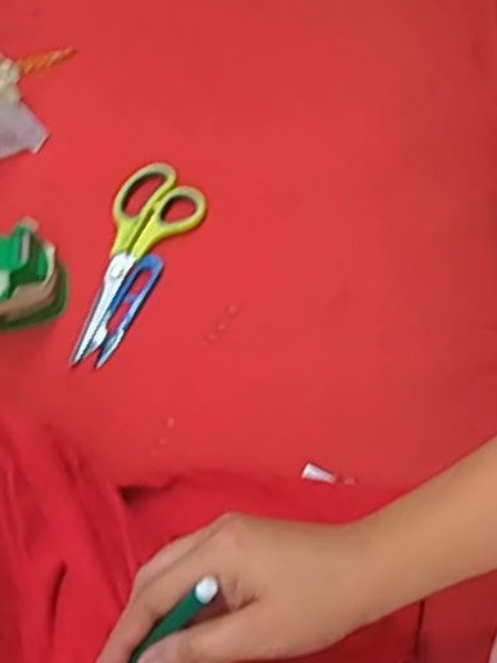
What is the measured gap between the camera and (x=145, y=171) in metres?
0.692

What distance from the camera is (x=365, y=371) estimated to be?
2.041ft

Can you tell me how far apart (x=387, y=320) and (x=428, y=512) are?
0.267 metres

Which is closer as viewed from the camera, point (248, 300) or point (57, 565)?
point (57, 565)

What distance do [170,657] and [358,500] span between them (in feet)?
0.715

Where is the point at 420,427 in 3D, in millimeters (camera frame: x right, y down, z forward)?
(136, 76, 606)

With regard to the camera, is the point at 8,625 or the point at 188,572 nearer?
the point at 188,572

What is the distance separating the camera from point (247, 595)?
1.333 feet

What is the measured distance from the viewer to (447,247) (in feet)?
2.166

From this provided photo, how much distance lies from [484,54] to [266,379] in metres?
0.417

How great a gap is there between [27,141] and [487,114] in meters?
0.425

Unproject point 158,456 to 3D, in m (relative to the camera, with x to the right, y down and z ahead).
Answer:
(-0.066, 0.093, 0.595)

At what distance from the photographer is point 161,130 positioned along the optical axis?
2.372 ft

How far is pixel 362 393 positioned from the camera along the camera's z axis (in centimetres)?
61.5

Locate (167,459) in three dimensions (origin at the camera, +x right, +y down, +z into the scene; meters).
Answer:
(-0.059, 0.095, 0.593)

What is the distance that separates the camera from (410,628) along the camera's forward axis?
0.534m

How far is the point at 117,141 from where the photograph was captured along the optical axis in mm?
718

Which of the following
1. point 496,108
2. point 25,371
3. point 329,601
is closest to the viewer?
point 329,601

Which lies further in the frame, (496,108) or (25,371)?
(496,108)

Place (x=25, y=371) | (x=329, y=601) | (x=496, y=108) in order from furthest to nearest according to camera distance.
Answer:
(x=496, y=108) → (x=25, y=371) → (x=329, y=601)

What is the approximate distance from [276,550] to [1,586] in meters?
0.177

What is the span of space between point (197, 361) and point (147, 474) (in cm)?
10.1

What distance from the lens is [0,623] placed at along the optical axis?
18.66 inches
